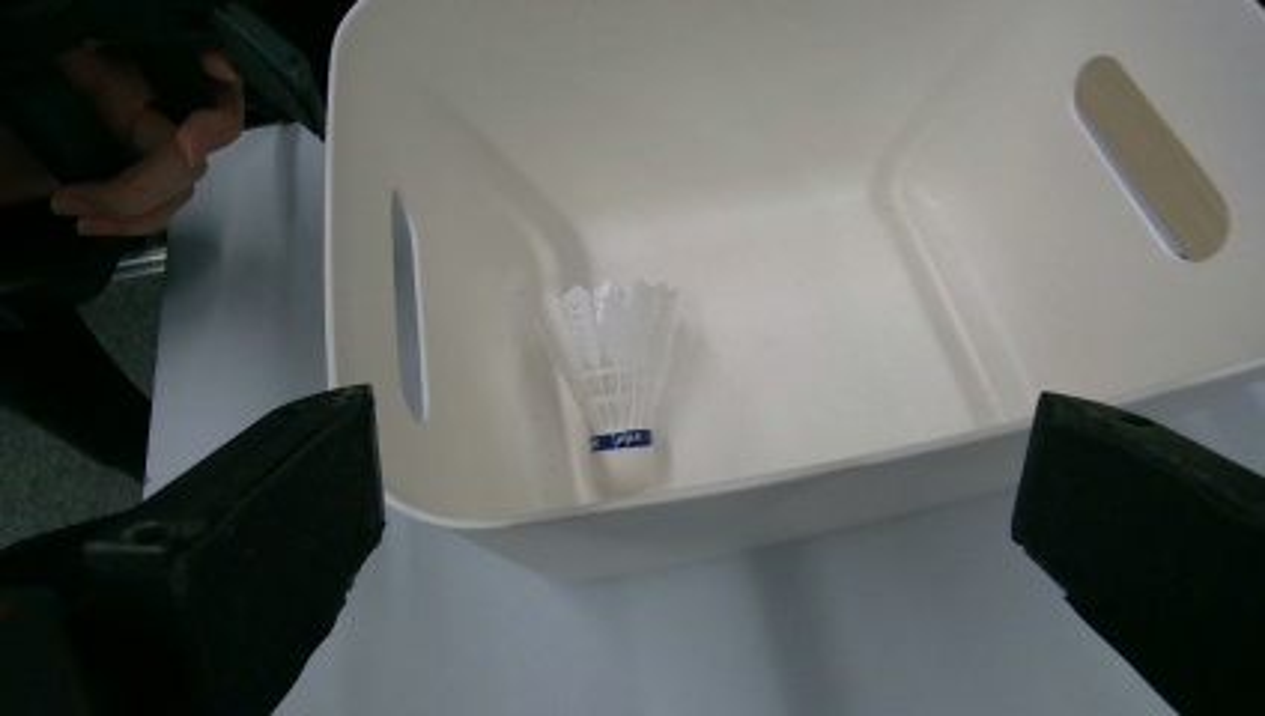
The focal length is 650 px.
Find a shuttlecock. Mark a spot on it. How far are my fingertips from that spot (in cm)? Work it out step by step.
Where the fingertips would meet: at (682, 395), depth ≈ 11.2 cm
Shuttlecock: at (613, 335), depth ≈ 25.9 cm
Forward = object depth − fingertip depth = 25.9 − 11.2 = 14.7 cm
Right of the fingertips ≈ -1.6 cm
Down from the fingertips ≈ -1.5 cm
Straight-line distance = √(forward² + right² + down²) = √(14.7² + (-1.6)² + (-1.5)²) = 14.9 cm
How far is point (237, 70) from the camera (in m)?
0.220
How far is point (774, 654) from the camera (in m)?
0.249
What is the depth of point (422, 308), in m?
0.218
